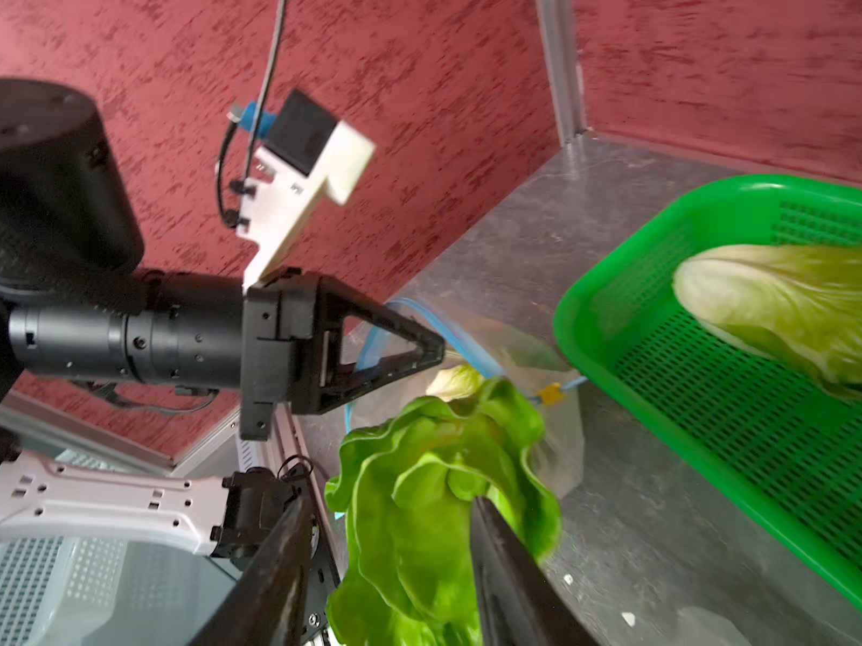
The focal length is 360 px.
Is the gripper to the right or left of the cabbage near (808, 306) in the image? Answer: Left
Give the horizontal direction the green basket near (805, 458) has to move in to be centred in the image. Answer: Left
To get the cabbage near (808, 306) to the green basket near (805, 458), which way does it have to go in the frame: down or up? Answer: Down
